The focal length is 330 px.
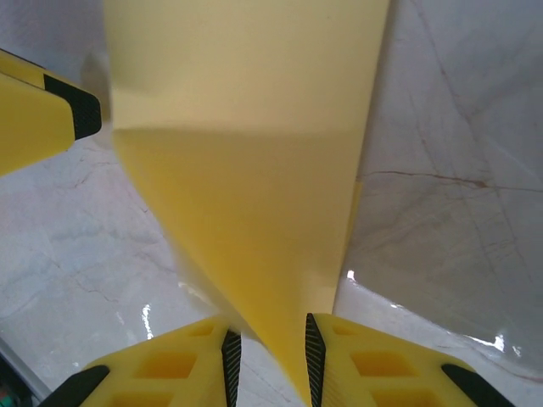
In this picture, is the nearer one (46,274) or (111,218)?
(111,218)

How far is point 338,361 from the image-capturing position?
0.063 meters

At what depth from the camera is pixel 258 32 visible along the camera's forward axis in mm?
97

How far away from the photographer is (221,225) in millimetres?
126

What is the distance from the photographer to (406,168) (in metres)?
0.089

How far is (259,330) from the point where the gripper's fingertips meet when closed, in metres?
0.042

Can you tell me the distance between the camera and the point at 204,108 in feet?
0.379

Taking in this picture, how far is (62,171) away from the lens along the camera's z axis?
0.599 feet

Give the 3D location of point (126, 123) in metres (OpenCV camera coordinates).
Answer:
(-0.060, -0.035, 0.143)

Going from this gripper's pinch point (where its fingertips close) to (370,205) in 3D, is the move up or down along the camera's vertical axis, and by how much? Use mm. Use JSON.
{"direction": "up", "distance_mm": 35}

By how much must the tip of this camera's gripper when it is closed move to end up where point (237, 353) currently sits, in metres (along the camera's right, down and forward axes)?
(-0.010, 0.004, -0.005)

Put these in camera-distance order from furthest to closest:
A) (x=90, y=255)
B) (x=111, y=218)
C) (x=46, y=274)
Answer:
(x=46, y=274)
(x=90, y=255)
(x=111, y=218)

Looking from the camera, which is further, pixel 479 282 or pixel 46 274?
pixel 46 274

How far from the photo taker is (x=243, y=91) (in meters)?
0.104

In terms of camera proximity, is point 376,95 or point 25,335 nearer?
point 376,95

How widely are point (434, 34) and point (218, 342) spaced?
0.086 meters

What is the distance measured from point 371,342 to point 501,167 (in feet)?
0.167

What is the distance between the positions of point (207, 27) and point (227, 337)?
0.092m

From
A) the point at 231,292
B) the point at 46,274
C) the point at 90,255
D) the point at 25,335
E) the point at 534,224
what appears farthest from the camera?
the point at 25,335

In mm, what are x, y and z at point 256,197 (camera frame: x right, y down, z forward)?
(-4, -3, 113)

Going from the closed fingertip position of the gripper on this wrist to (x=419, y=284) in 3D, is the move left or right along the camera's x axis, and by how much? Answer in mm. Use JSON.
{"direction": "right", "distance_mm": 42}

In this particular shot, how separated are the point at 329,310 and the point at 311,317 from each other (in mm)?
29

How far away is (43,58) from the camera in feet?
0.534

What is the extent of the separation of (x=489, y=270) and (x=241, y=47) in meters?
0.093

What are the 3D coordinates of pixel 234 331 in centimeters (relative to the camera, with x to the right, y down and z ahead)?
(-0.8, 3.1, 8.1)

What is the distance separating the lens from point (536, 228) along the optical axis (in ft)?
0.253

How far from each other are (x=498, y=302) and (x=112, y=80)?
0.158 metres
